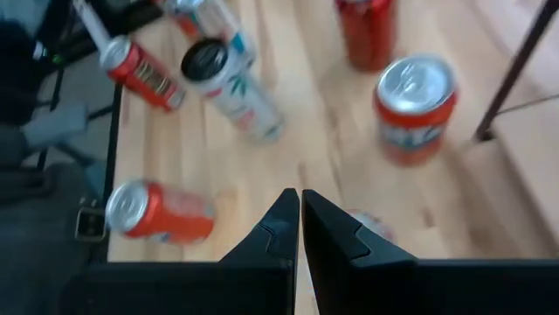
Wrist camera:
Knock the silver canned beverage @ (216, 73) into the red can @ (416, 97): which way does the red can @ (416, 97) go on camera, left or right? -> right
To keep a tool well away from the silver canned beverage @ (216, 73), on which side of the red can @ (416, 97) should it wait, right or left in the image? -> right
